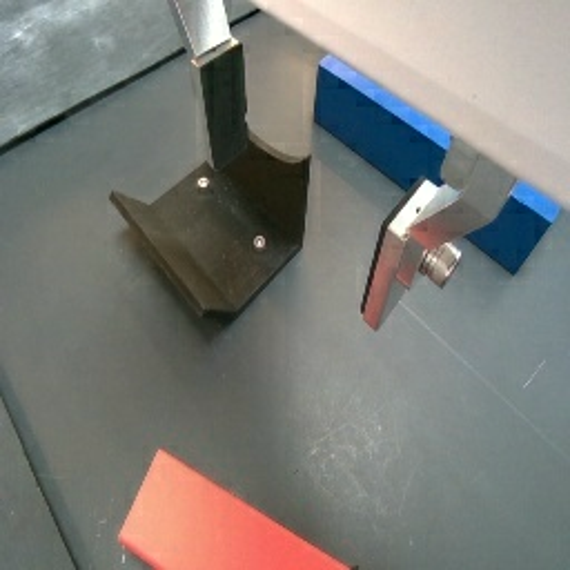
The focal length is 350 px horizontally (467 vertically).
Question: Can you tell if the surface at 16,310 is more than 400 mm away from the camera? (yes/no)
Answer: No.

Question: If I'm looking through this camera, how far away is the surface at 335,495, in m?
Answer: 0.216 m.

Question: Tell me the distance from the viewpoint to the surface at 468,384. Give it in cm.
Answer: 25.0 cm.

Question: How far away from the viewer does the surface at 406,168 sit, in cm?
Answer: 32.3 cm.

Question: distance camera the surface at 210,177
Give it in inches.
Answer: 12.9 in.

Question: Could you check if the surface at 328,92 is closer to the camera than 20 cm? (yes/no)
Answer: No.

